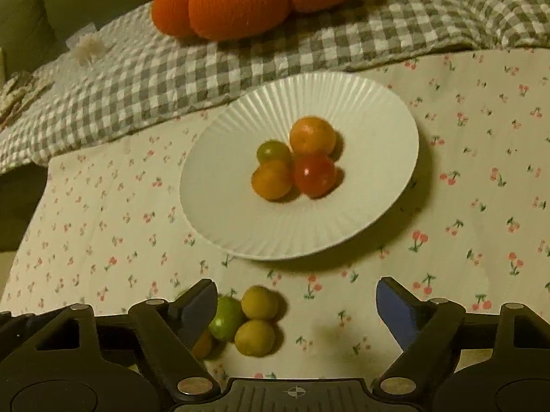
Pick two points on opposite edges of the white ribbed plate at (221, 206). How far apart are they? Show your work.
True size: about 20.8 cm
Edge pixels: (190, 224), (406, 107)
Size in pixels = sqrt((406 - 190)^2 + (224 - 107)^2) = 246 px
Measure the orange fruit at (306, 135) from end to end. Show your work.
True size: about 4.2 cm
Edge pixels: (289, 135), (336, 135)
Size in pixels = 336 - 289 = 47 px
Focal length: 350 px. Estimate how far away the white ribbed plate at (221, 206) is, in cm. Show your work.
Distance = focal length * true size / size in pixels = 350 * 20.8 / 246 = 29.6 cm
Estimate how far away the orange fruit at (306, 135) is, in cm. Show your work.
Distance = focal length * true size / size in pixels = 350 * 4.2 / 47 = 31.3 cm
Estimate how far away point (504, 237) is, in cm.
22.9
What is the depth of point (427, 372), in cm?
6.0
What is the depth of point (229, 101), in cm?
42.3
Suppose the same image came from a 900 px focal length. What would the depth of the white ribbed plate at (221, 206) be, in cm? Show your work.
Distance = focal length * true size / size in pixels = 900 * 20.8 / 246 = 76.1 cm
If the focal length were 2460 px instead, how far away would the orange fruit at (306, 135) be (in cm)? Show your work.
Distance = focal length * true size / size in pixels = 2460 * 4.2 / 47 = 219.8 cm
